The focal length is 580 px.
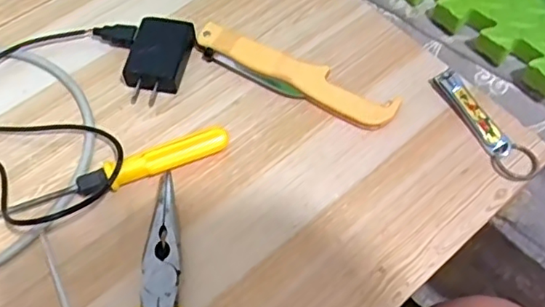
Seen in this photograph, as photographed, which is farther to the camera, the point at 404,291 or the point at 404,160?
the point at 404,160

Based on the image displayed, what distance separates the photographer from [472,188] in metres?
0.39

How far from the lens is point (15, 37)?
1.459 feet

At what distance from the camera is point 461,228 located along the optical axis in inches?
14.69

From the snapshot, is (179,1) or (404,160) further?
(179,1)

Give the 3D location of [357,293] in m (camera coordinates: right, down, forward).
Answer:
(0.051, 0.084, 0.348)

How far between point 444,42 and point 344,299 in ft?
0.93

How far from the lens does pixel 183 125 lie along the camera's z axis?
0.41 m

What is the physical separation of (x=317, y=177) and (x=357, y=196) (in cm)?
2.9

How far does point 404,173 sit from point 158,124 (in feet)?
0.57

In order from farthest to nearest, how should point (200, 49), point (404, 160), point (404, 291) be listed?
point (200, 49)
point (404, 160)
point (404, 291)

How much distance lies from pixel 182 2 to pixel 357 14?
0.14 meters

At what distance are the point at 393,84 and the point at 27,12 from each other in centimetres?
29.4

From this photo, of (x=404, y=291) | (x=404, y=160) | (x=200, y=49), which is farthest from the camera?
(x=200, y=49)

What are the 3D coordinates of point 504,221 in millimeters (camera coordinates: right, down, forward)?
(203, 59, 505)

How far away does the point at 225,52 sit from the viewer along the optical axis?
0.43 metres

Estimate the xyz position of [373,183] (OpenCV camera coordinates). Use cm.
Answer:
(6.8, 2.0, 38.8)

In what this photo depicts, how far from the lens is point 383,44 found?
448 millimetres

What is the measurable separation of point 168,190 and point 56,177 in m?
0.08

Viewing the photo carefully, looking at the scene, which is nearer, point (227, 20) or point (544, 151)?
point (544, 151)

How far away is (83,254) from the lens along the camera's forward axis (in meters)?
0.36

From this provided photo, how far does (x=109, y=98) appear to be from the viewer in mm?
421

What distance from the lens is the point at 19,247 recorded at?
1.178ft
